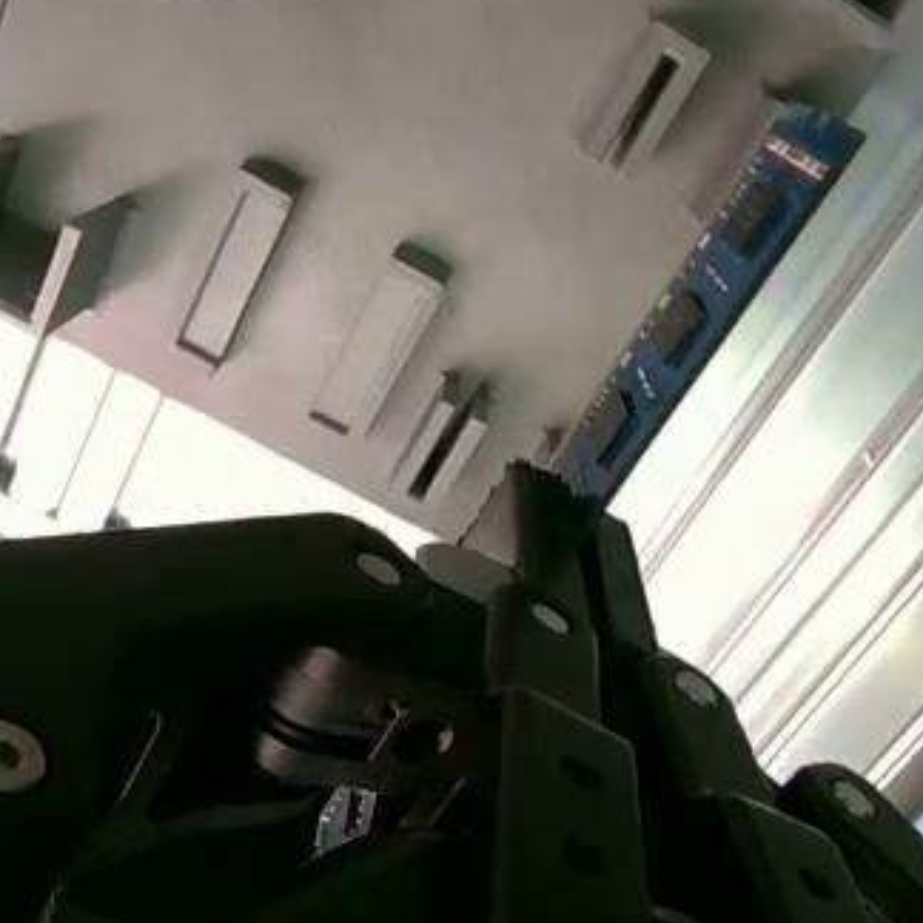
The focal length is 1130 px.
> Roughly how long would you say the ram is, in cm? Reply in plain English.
Roughly 5.9cm.
